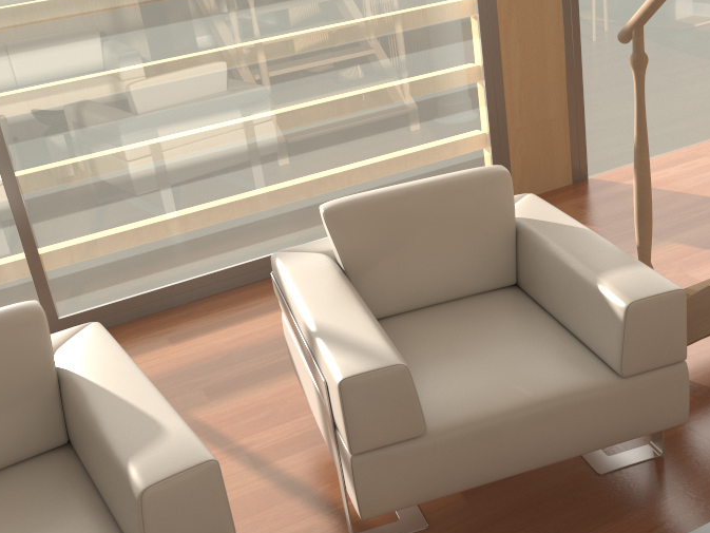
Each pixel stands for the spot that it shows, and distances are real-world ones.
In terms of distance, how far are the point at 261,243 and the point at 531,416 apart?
2.11m

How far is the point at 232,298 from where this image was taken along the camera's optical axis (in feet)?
13.2

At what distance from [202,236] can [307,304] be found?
64.5 inches

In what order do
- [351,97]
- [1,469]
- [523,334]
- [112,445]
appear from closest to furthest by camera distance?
[112,445]
[1,469]
[523,334]
[351,97]

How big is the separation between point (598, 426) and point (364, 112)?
7.23 ft

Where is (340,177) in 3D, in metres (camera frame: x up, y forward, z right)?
(0.40, 4.18, -0.07)

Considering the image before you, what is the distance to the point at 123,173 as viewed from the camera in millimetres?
3780

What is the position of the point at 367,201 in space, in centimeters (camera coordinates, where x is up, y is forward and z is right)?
(19, 269, 4)

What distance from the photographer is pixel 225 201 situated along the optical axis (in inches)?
157

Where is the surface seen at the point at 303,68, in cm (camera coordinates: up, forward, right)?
(84, 396, -22)

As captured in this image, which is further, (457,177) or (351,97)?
(351,97)

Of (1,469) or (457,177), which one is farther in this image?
(457,177)

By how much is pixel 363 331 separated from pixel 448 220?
1.96 ft

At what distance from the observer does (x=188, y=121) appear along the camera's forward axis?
3825 millimetres

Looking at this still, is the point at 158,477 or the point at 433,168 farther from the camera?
the point at 433,168

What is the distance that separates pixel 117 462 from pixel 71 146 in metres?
2.04

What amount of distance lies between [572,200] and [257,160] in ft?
5.14

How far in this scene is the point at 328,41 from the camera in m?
3.97

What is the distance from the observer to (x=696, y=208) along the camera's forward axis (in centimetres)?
419

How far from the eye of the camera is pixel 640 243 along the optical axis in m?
2.76

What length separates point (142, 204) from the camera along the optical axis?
12.6 feet

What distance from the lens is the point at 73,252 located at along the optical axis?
149 inches

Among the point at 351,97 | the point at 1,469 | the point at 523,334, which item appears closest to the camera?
the point at 1,469
